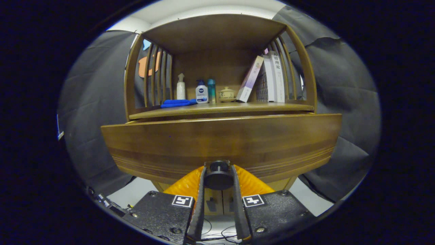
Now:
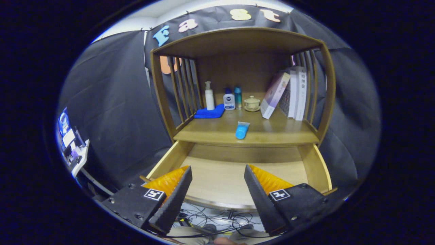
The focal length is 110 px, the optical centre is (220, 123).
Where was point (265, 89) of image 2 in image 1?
[241, 81]
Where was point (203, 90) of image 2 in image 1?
[175, 86]
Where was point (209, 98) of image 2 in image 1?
[180, 90]
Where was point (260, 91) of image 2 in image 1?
[235, 84]
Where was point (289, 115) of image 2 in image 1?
[269, 99]
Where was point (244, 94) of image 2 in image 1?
[219, 86]
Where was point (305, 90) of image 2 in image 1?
[280, 71]
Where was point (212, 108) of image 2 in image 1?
[182, 98]
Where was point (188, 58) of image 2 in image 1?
[166, 51]
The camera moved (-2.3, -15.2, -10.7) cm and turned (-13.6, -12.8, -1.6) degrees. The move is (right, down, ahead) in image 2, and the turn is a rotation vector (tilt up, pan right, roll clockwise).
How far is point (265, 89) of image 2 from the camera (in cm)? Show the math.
Match in image 1: (241, 81)
Lens distortion: too large to triangulate
Depth by eye ≈ 53.3 cm
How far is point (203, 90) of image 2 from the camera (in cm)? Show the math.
Match in image 1: (175, 86)
Lens distortion: too large to triangulate
Depth by eye ≈ 61.0 cm
